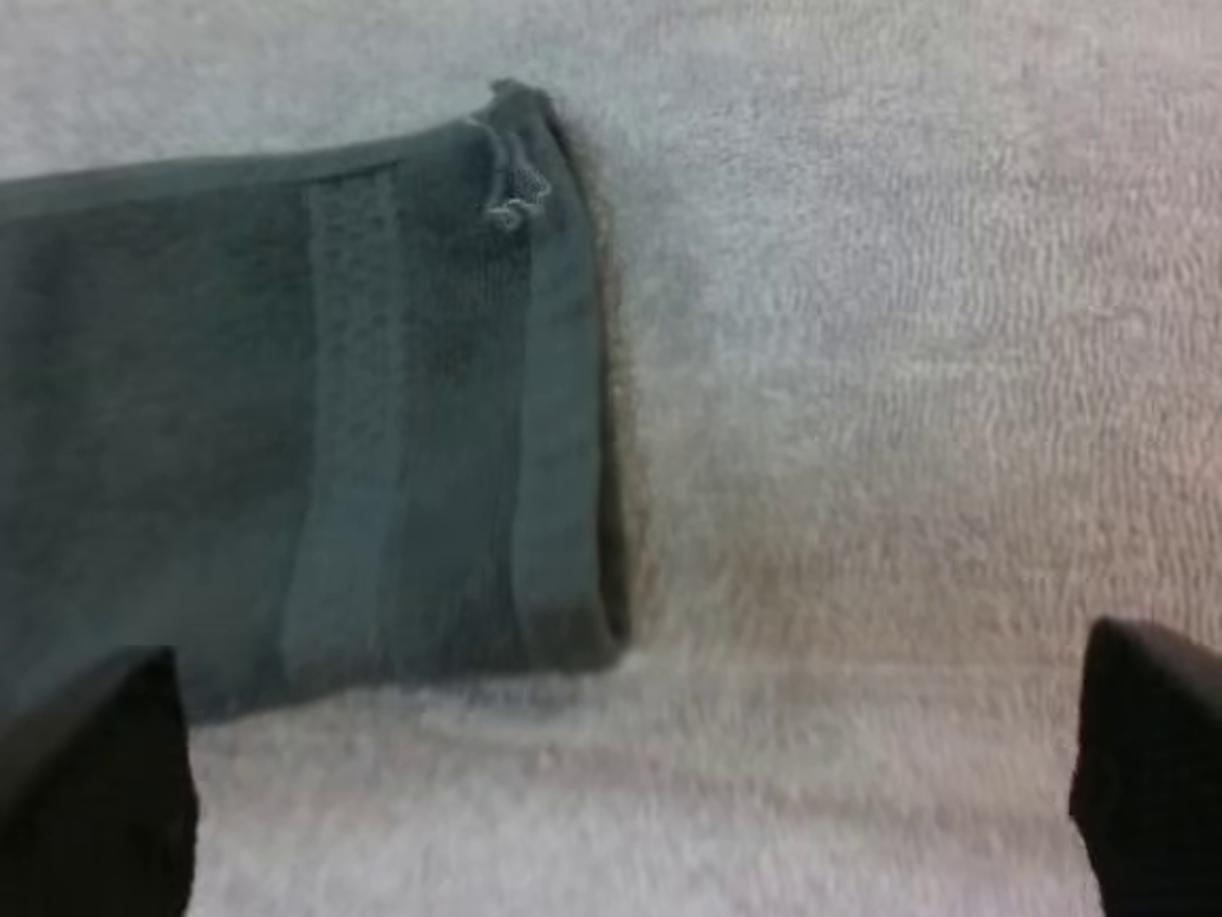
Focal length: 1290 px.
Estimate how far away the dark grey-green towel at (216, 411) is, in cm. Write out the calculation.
Real size ~ 14.0 cm
Endpoints: (183, 163), (257, 706)
Size in the image = sqrt((257 - 183)**2 + (706 - 163)**2) = 548 px
Depth = focal length * real size / size in the image = 1290 * 14.0 / 548 = 33.0 cm
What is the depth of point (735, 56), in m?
0.308
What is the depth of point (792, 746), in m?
0.277
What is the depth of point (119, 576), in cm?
31.4
